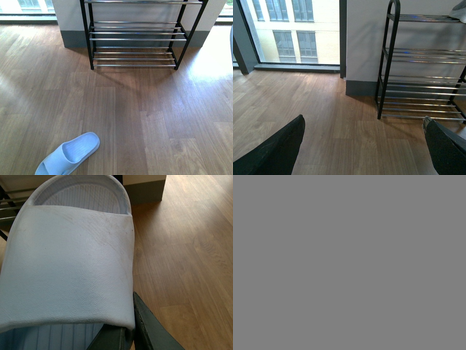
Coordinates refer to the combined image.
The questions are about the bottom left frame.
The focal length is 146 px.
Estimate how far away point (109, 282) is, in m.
0.071
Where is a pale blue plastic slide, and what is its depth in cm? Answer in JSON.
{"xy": [69, 270], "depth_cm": 6.9}
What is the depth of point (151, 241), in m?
0.662
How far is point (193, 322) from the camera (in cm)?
47.0
